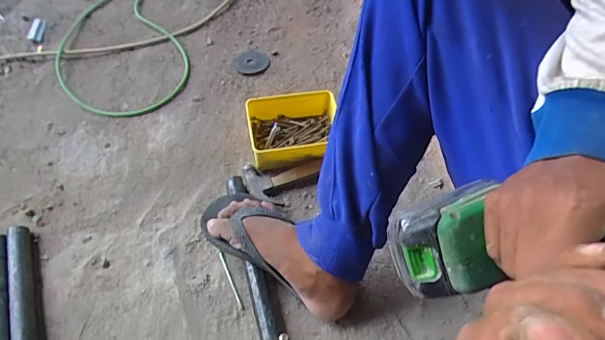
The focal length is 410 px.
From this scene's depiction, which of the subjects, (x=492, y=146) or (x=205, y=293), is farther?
(x=205, y=293)

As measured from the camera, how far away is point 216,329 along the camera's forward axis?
0.58 metres

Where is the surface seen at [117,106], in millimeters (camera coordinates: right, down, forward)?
(-366, -126, 809)

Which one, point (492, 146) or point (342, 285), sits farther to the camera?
point (342, 285)

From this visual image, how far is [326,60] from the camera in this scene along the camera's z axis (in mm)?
866

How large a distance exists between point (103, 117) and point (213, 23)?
33.4 centimetres

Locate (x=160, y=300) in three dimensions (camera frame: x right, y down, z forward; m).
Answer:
(-0.207, 0.192, 0.597)

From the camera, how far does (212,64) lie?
2.821 feet

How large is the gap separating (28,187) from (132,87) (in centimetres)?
26.5

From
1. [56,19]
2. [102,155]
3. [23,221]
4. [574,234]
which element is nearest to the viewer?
[574,234]

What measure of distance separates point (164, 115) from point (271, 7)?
0.39m

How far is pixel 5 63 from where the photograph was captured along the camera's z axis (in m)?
0.86

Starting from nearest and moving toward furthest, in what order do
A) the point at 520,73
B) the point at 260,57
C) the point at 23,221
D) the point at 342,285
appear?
1. the point at 520,73
2. the point at 342,285
3. the point at 23,221
4. the point at 260,57

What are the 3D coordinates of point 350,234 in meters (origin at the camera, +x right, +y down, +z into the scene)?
(0.058, 0.079, 0.495)

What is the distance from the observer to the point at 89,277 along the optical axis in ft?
2.05

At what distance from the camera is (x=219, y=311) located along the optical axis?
593 millimetres

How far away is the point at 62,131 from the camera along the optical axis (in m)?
0.77

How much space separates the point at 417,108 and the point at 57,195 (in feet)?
2.00

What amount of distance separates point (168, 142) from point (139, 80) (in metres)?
0.18

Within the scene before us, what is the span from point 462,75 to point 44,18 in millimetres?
973

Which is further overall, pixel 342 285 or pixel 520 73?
pixel 342 285

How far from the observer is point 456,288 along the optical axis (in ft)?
1.07

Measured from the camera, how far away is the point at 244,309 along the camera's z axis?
59.5 cm
